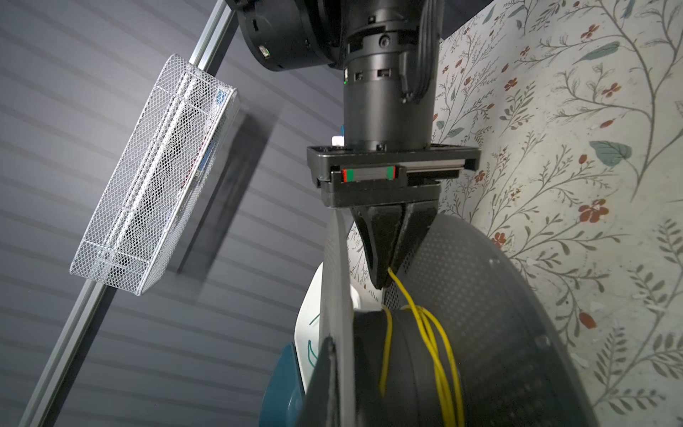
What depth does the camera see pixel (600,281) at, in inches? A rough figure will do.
7in.
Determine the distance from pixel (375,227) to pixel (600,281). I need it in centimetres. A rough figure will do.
About 17cm, straight-line.
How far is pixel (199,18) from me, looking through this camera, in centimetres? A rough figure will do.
Estimated at 51cm.
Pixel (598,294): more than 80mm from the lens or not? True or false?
True
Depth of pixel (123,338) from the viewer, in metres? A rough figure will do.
The depth is 0.53m.
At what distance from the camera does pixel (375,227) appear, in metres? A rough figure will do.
Looks like 0.14m.
